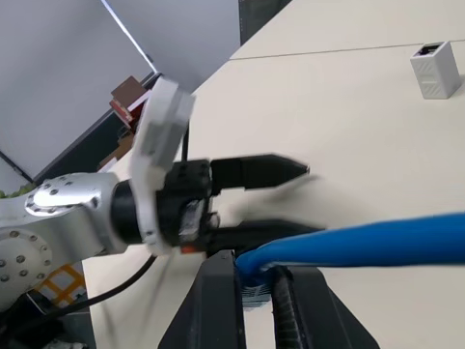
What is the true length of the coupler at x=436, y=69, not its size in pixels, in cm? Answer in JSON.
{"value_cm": 4.6}
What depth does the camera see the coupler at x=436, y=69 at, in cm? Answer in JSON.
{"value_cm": 28.0}
